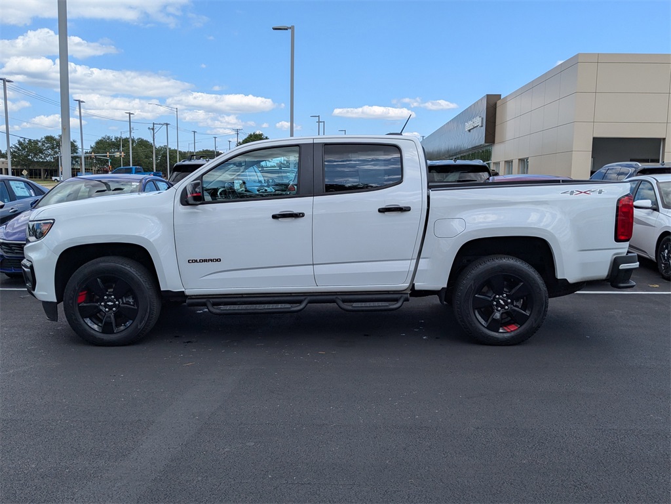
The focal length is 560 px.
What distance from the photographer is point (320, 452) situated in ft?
11.6

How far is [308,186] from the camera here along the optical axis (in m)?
5.53

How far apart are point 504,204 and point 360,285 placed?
1.60 metres

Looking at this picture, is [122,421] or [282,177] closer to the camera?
[122,421]

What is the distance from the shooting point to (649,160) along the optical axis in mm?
28875

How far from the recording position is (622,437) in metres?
3.71

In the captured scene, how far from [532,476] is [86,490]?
2.52 m

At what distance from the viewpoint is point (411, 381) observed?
473 cm

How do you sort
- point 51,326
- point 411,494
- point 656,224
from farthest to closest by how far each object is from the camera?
point 656,224
point 51,326
point 411,494

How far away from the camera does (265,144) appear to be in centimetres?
559

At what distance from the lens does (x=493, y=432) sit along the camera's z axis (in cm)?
379

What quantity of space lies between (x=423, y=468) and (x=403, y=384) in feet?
4.43

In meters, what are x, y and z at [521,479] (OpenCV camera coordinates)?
(1.06, 1.30, 3.21)

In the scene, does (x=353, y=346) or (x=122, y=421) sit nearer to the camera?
(x=122, y=421)

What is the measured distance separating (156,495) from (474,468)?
1814 millimetres

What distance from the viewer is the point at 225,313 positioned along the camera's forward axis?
551 cm

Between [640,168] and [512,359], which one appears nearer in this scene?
[512,359]

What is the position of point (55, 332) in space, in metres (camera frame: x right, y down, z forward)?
(-3.11, 0.89, 6.26)

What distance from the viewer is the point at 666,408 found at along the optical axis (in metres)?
4.16

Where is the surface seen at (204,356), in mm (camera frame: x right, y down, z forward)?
(-1270, 1004, 5441)

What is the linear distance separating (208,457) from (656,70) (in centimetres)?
2900

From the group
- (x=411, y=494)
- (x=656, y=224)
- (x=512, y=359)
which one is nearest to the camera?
(x=411, y=494)

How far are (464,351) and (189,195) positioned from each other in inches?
122
